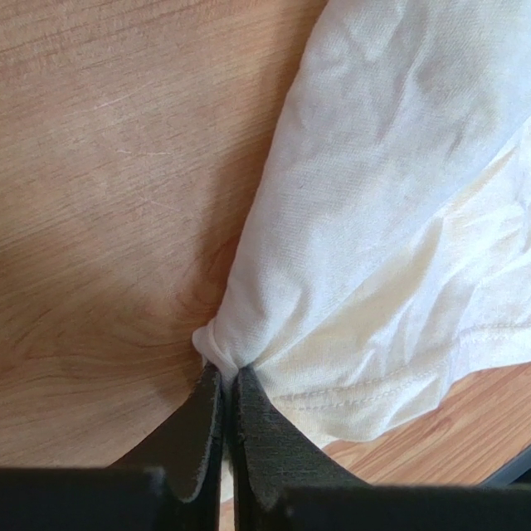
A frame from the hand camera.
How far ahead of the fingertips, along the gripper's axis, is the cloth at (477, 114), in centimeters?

6.1 cm

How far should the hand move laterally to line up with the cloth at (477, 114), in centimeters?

right 7.1 cm

